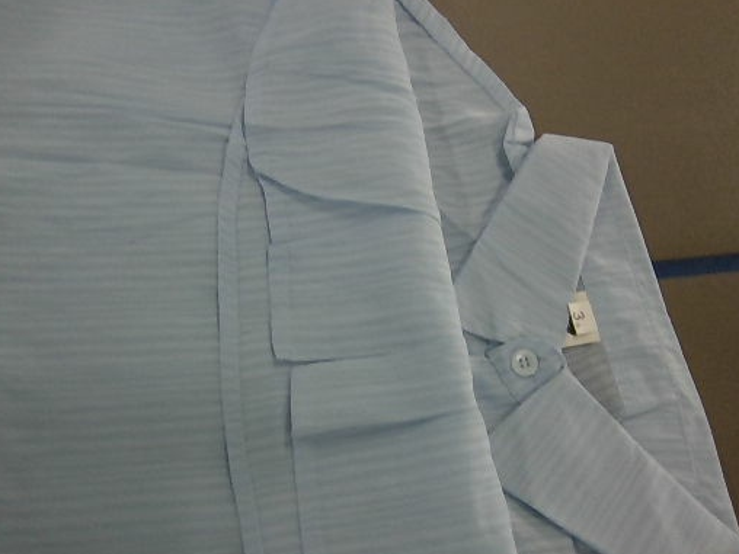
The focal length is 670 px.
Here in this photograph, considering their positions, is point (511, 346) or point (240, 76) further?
point (240, 76)

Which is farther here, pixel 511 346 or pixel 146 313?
pixel 511 346

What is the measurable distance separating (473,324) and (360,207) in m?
0.078

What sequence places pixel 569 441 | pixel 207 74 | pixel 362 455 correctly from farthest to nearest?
pixel 207 74
pixel 569 441
pixel 362 455

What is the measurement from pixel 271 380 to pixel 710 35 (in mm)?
336

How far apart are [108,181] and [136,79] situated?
60 mm

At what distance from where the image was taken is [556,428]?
30.6cm

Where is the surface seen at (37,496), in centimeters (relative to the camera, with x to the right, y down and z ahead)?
(-13.0, 8.6, 25.8)

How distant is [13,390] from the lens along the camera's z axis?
27.0 cm

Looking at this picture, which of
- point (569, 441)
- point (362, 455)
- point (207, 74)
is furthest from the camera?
point (207, 74)

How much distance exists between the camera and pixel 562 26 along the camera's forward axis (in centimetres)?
39.5

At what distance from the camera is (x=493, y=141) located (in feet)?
1.168

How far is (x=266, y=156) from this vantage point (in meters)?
0.327

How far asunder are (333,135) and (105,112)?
0.113m

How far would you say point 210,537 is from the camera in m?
0.265

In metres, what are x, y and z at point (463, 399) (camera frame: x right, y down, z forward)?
(0.039, 0.051, 0.285)

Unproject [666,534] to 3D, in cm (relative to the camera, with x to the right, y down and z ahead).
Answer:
(12.5, 10.8, 29.2)

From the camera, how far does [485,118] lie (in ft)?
1.179

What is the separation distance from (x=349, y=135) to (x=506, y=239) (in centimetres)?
9.3

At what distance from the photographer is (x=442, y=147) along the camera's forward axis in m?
0.352

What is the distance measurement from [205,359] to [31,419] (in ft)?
0.240

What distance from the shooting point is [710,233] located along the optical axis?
0.363 m

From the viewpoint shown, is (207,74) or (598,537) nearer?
(598,537)
